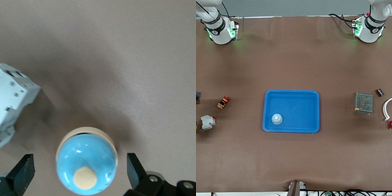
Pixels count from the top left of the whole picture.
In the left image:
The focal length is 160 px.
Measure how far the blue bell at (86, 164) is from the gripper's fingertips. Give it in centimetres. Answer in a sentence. From the end effector fingertips to the blue bell at (86, 164) it is 2.9 centimetres.
